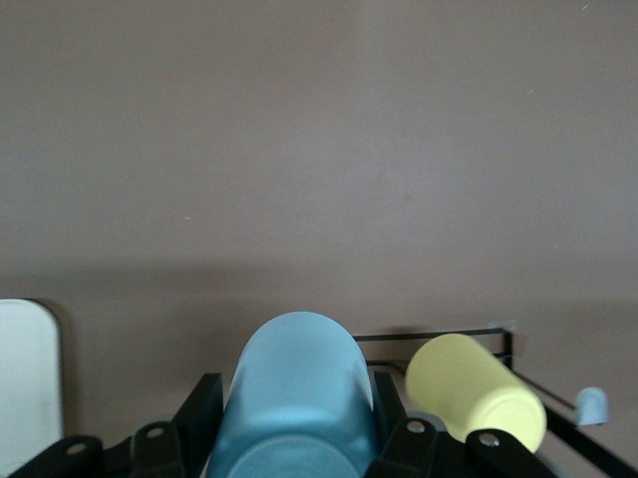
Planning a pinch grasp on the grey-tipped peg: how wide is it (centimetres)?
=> 2.2 cm
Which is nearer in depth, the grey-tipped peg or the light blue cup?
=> the light blue cup
